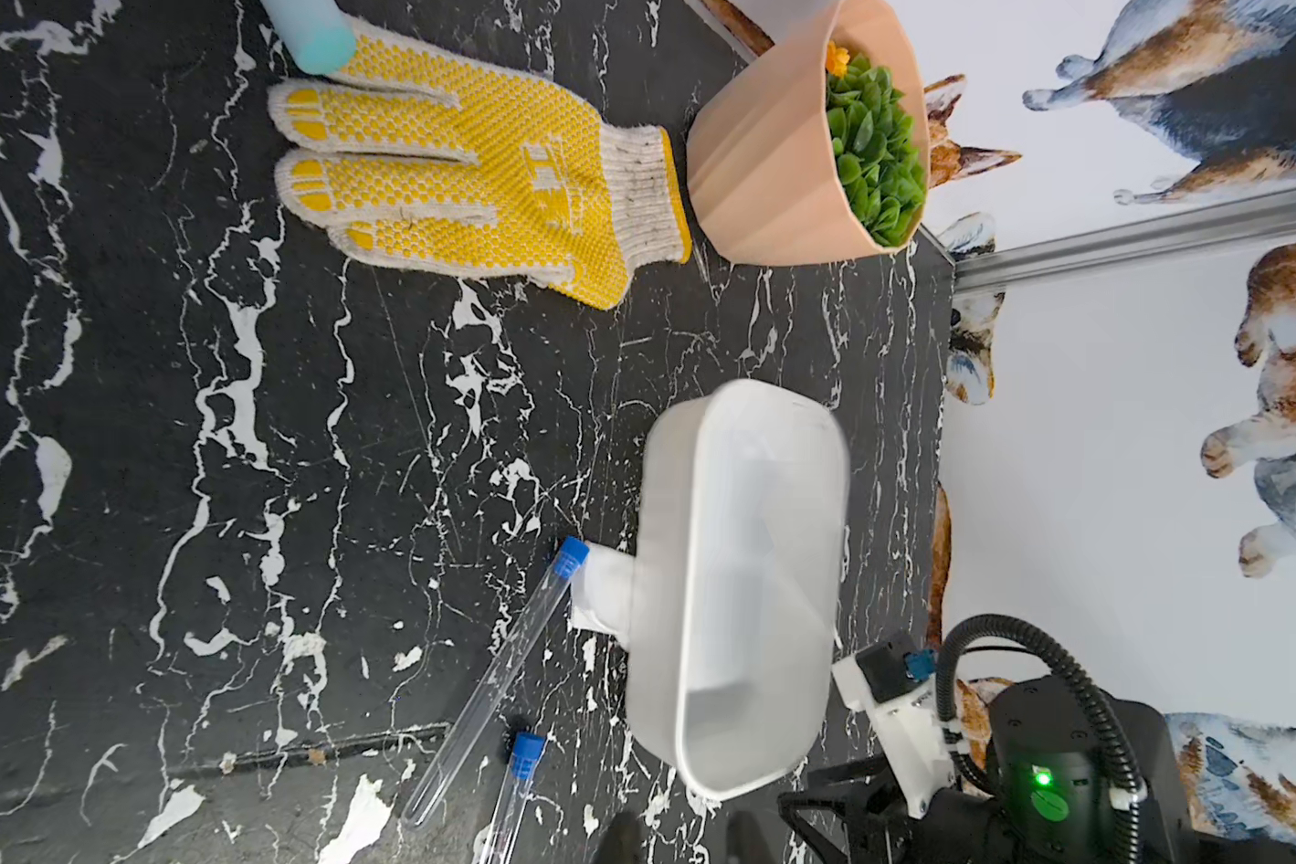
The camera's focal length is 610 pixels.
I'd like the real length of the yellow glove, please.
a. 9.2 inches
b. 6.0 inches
a
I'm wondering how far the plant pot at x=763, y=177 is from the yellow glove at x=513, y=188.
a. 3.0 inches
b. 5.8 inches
b
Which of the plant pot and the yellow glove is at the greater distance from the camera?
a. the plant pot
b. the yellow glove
a
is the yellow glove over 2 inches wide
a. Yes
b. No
a
